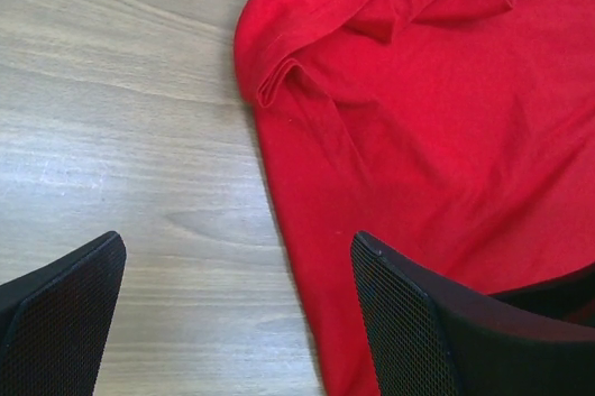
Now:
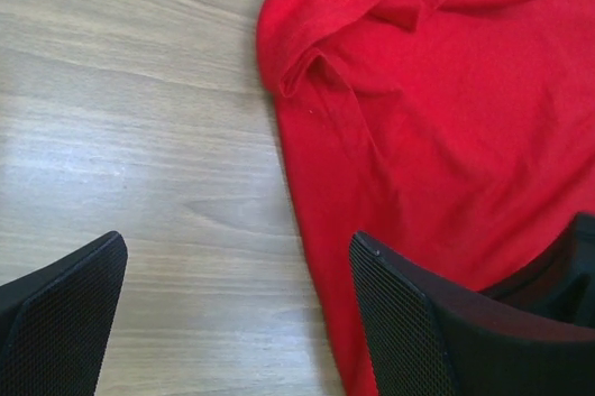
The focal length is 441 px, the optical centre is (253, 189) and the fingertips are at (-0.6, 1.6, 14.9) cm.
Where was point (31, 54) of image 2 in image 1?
[6, 66]
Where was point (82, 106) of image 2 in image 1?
[59, 118]
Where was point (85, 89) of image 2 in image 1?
[62, 101]
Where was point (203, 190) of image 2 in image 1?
[182, 201]
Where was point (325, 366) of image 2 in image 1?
[306, 376]
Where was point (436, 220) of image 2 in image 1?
[415, 227]
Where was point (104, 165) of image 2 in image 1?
[82, 177]
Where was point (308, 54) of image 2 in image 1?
[285, 64]
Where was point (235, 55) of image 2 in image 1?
[213, 66]
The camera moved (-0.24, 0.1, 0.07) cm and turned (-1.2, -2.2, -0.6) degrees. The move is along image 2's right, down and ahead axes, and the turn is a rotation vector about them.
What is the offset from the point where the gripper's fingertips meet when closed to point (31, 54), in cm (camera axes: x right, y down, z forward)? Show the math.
Same point in image 1: (6, 66)
Lens distortion: small
With the camera's turn undone = (6, 66) rotated by (1.2, 2.2, 0.6) degrees = (28, 56)
Shift in x = 28 − 31 = -3 px, too small to triangulate
Estimated depth ≈ 26.6 cm
Right of the camera = (x − centre x) × depth ÷ focal length = (31 − 253) × 26.6 ÷ 441 = -13.4 cm
Down from the camera = (y − centre y) × depth ÷ focal length = (54 − 189) × 26.6 ÷ 441 = -8.1 cm
From the fingertips = (right, down, depth) − fingertips = (-13.4, -8.1, 26.6) − (-0.6, 1.6, 14.9) = (-12.8, -9.7, 11.7) cm
Would the fingertips close on that exact spot? no
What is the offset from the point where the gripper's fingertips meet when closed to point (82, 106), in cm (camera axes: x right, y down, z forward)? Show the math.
Same point in image 1: (59, 118)
Lens distortion: small
With the camera's turn undone = (59, 118) rotated by (1.2, 2.2, 0.6) degrees = (79, 108)
Shift in x = 79 − 82 = -3 px, too small to triangulate
Estimated depth ≈ 27.2 cm
Right of the camera = (x − centre x) × depth ÷ focal length = (82 − 253) × 27.2 ÷ 441 = -10.5 cm
Down from the camera = (y − centre y) × depth ÷ focal length = (106 − 189) × 27.2 ÷ 441 = -5.1 cm
From the fingertips = (right, down, depth) − fingertips = (-10.5, -5.1, 27.2) − (-0.6, 1.6, 14.9) = (-9.9, -6.7, 12.3) cm
Would the fingertips close on that exact spot? no
